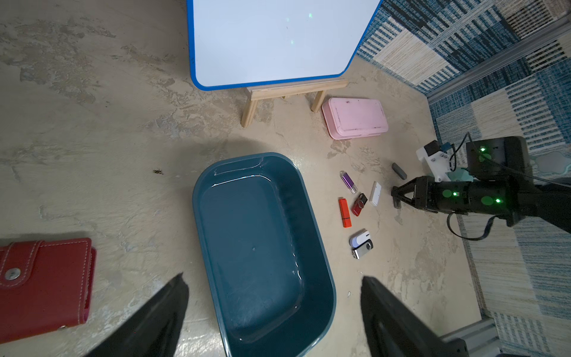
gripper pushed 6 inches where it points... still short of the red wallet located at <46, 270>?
No.
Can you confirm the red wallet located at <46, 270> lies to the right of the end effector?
No.
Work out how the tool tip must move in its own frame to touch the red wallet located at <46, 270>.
Left by 8.9 inches, down by 3.1 inches, forward by 2.8 inches.
